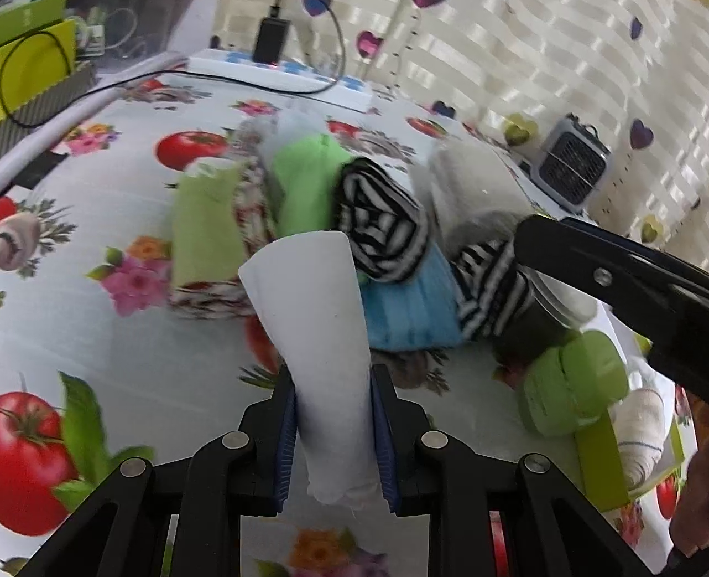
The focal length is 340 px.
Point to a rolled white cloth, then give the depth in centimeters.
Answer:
(321,348), 10.7 centimeters

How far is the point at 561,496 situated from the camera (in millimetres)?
54

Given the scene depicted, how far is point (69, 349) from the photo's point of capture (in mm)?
118

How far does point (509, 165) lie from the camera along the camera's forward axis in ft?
1.68

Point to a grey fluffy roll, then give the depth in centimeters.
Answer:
[470, 193], 23.2 centimeters

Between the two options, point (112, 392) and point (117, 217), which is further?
point (117, 217)

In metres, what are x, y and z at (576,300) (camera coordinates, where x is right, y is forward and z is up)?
(0.138, 0.179, -0.008)

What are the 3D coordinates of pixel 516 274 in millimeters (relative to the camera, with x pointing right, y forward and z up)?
(88, 171, 7)

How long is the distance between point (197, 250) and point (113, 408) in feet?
0.27

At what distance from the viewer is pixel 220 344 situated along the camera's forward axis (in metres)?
0.15

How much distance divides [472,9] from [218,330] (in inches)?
21.82

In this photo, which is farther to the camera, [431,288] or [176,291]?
[431,288]

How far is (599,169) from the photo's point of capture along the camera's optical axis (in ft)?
1.37

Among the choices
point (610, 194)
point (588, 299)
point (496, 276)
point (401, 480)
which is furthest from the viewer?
point (610, 194)

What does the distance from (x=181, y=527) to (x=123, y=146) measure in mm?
285

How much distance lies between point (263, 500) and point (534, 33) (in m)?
0.67

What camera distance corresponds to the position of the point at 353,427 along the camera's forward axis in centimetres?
9.9

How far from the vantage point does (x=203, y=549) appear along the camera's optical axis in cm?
4.3

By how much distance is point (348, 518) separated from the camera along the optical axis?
0.397 feet
